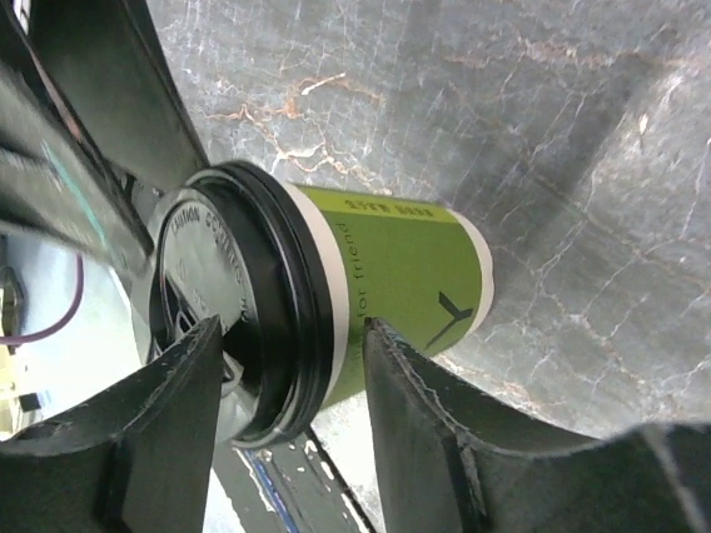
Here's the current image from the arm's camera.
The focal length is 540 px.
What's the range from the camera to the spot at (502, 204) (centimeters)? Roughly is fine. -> 22 cm.
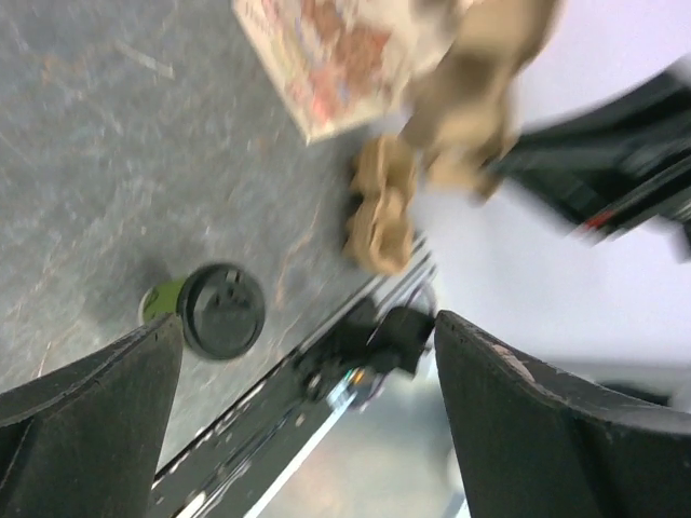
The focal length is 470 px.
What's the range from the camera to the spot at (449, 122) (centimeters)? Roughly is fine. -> 30 cm.
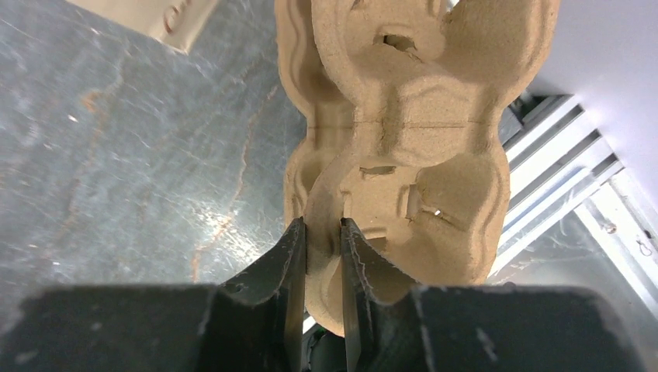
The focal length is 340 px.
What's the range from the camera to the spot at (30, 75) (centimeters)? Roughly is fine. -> 27 cm.
